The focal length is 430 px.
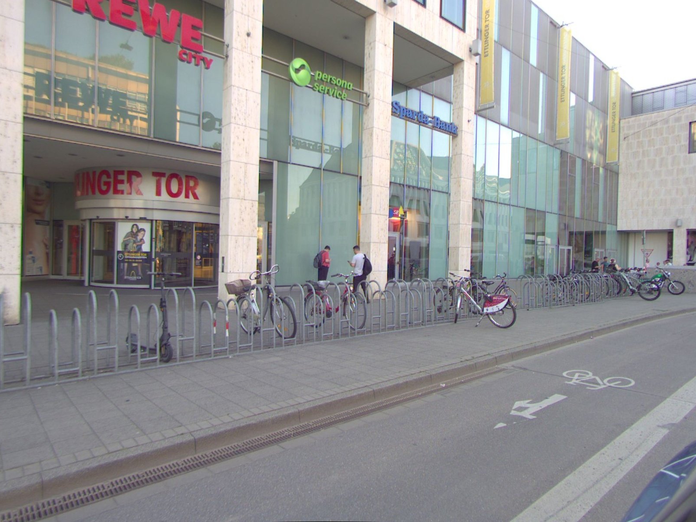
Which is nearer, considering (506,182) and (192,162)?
(192,162)

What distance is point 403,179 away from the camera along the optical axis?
20129mm

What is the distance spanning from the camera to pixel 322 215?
1691 centimetres

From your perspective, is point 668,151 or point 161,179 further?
point 668,151

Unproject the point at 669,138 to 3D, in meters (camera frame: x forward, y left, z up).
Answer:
(37.57, -26.98, 9.96)

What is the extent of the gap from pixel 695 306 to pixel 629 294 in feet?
14.4

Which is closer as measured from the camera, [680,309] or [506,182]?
[680,309]

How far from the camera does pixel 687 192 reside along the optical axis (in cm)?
3673

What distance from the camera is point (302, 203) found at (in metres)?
16.3

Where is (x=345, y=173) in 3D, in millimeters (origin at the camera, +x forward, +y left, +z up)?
(17757, 135, 3479)

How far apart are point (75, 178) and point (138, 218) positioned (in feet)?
9.82

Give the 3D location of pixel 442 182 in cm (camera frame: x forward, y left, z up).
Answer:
(2209, -473, 381)

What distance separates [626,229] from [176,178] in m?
41.4

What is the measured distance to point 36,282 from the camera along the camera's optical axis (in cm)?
1583

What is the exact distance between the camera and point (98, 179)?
47.9ft

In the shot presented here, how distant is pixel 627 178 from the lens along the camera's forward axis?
131ft

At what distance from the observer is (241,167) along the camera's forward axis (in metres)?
10.9

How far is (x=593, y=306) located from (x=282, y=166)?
431 inches

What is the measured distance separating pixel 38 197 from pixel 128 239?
6398 mm

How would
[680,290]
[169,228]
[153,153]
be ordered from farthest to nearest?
[680,290], [169,228], [153,153]

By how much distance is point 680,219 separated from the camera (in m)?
37.1

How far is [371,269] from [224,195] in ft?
15.7

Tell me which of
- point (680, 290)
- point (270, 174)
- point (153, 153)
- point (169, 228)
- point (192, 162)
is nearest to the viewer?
point (153, 153)
